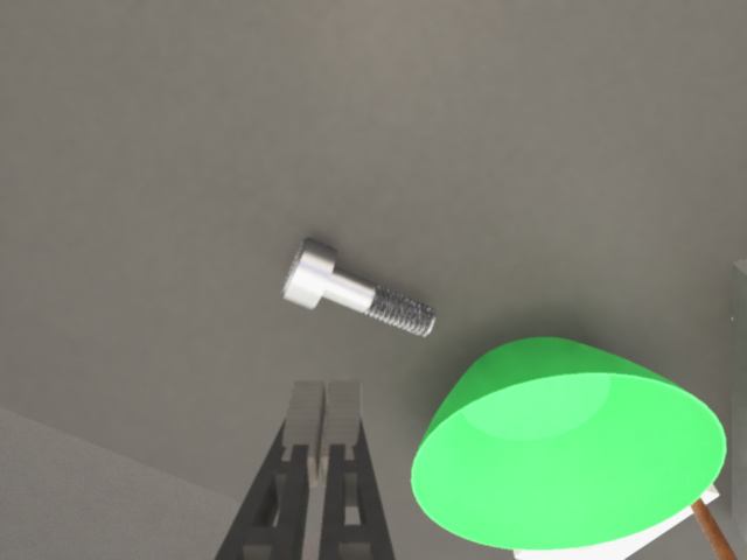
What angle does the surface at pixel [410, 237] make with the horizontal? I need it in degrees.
0°
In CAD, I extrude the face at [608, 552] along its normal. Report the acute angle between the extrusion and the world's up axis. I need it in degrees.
0°
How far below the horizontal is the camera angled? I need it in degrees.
56°
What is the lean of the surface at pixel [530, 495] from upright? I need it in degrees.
29°
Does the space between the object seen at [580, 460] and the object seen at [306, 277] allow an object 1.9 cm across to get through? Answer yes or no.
Yes
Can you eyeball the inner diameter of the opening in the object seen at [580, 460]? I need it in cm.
14.4 cm
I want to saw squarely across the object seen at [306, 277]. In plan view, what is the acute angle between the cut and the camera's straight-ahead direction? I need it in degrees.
27°
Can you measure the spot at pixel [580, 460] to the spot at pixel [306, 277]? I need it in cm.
20.9 cm
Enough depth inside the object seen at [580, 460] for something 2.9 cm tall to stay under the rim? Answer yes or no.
Yes
